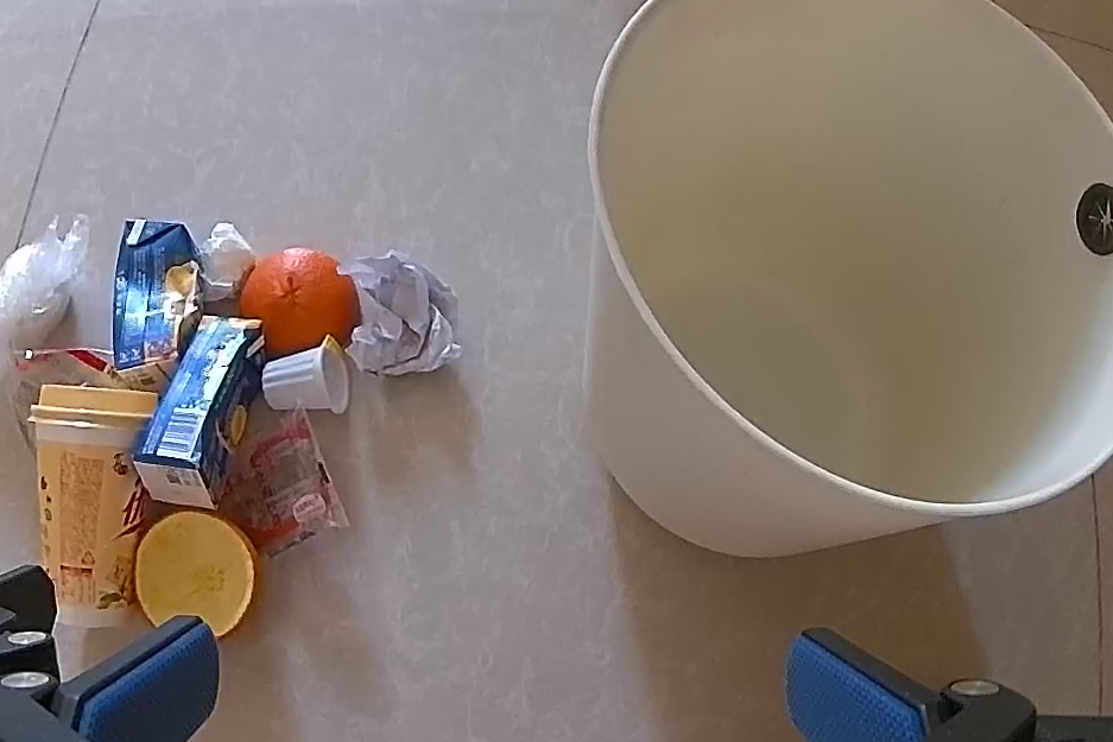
The vertical direction in the picture that takes the cup to the orange near <295, 295> is up.
Answer: to be horizontally centred in the photo, the orange near <295, 295> moves right.
If the orange near <295, 295> were picked up and set down at the cup, it would have traveled across the image to the left.
As the camera sees it, getting the cup near <83, 429> to the dark blue juice carton near <182, 455> takes a move of 6.3 centimeters right, 1.3 centimeters down and 1.6 centimeters back.
